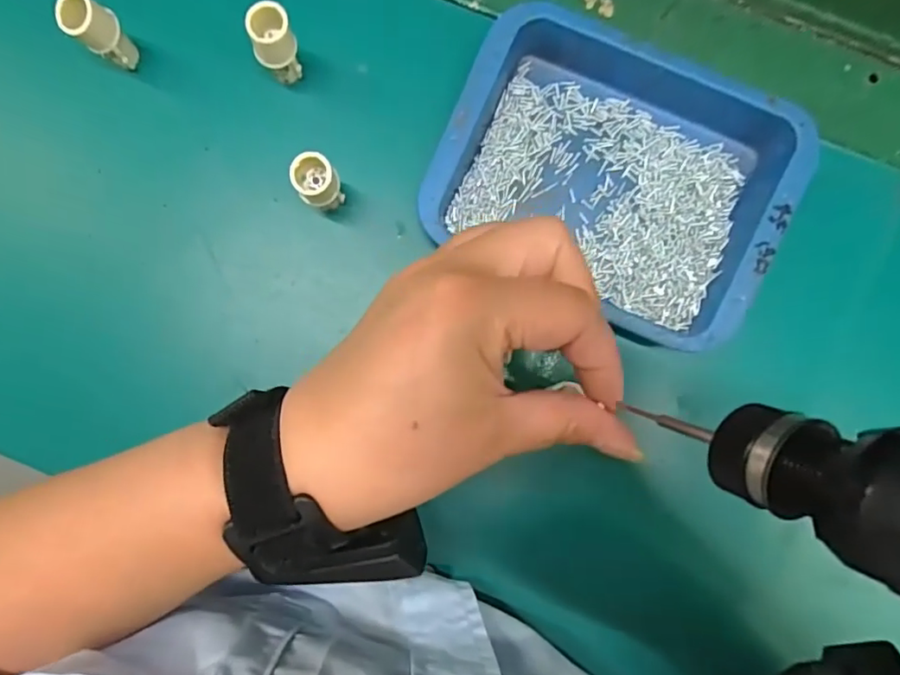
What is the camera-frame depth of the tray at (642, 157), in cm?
26.1
